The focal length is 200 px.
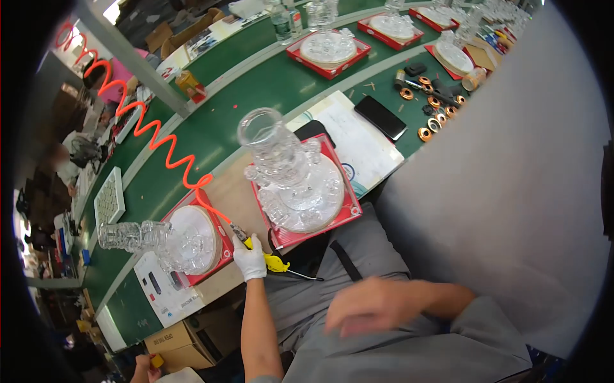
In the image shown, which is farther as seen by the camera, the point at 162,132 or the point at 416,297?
the point at 162,132

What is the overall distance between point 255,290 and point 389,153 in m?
0.52

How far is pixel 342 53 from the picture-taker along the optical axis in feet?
1.90

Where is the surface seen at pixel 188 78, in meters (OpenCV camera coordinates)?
(-0.445, -0.393, 0.508)

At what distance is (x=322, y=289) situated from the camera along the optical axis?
17.97 inches

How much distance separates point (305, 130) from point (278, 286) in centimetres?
48.6

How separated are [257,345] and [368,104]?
70.5cm

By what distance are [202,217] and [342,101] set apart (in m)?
0.55

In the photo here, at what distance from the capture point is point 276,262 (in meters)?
0.48

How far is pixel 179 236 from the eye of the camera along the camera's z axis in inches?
18.77

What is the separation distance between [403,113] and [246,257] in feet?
2.06

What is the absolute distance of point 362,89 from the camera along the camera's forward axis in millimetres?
579

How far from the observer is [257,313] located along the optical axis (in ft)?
1.21

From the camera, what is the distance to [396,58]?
61.3 cm

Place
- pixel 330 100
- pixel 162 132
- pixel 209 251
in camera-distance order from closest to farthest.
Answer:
pixel 209 251, pixel 330 100, pixel 162 132

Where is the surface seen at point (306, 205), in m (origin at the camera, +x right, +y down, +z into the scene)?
(-0.019, 0.037, 0.480)

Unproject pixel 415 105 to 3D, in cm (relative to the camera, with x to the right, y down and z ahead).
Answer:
(34.4, -28.9, 56.5)

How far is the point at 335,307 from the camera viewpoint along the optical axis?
0.21 metres

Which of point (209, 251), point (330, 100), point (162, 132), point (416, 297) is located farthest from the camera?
point (162, 132)

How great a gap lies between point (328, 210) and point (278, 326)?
1.099 feet

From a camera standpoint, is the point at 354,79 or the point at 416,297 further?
the point at 354,79

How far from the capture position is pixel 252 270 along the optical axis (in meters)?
0.45
